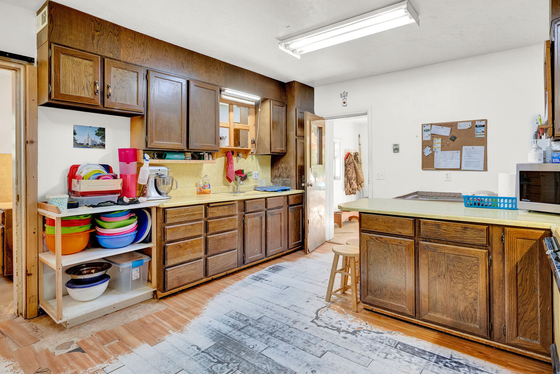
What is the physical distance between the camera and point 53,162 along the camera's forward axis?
107 inches

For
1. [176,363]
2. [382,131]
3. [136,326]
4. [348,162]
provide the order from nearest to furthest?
[176,363], [136,326], [382,131], [348,162]

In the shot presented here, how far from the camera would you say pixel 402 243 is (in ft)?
8.03

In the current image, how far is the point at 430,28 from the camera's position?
290 cm

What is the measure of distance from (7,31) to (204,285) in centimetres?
288

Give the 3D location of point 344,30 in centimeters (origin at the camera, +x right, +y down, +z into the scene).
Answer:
(60, -146, 282)

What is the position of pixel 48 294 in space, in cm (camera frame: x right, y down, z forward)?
(-208, 95, 274)

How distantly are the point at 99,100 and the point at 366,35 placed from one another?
8.51 ft

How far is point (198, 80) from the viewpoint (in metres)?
3.53

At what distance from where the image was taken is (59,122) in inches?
108

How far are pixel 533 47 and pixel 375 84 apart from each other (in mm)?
1731

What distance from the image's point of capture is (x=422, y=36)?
3.08 metres

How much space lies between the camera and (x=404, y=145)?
418 cm

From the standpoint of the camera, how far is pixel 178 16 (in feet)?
8.50

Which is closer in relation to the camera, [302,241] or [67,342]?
[67,342]

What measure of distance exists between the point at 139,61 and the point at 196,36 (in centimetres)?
62

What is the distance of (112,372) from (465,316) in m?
2.40

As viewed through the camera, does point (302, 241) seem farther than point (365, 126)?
No

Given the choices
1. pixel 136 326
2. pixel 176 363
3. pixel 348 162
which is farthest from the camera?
pixel 348 162

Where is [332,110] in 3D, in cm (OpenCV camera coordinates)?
(83, -122, 483)

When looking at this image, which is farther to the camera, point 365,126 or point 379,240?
point 365,126

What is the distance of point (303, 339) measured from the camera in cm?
232

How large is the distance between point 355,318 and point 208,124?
2.59 metres
